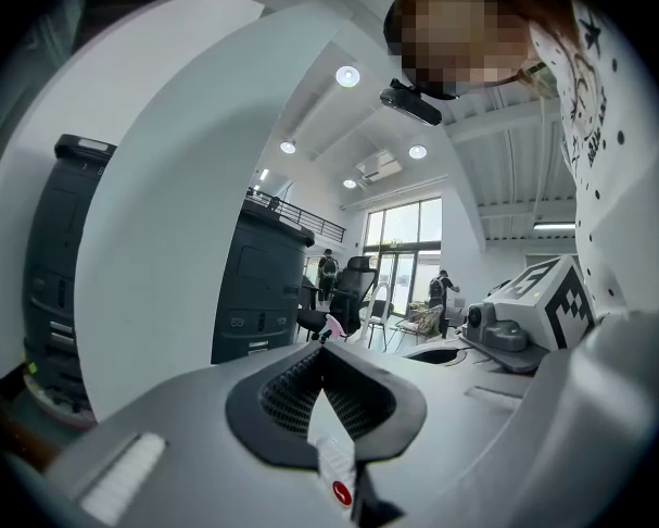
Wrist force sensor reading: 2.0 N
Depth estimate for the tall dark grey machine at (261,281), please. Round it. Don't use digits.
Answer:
two feet
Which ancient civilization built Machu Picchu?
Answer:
The Inca
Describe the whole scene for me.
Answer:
This is a wide fisheye view of a bright indoor space with white walls, round ceiling lights and tall windows at the back. Tall dark grey machines stand on the left beside a curved white panel, and a grey surface with a black-rimmed recess fills the foreground. A person in a white top with black spots leans in at the upper right, with chairs and other people farther back.
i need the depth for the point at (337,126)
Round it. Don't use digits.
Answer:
thirteen feet
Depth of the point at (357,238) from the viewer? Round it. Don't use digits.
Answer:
twenty-three feet
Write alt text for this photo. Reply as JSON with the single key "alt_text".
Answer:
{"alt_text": "Fisheye view of a bright, high-ceilinged room with dark grey machines, office chairs and a person leaning in at the upper right."}
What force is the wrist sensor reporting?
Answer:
The wrist sensor is reporting a force of 2.0 N.
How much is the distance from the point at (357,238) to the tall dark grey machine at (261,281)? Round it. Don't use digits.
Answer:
twenty-two feet
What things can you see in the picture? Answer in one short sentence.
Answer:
I can see dark grey machines, a curved white panel, chairs, ceiling lights, tall windows, a black-and-white patterned marker, a pink-topped object and several people.
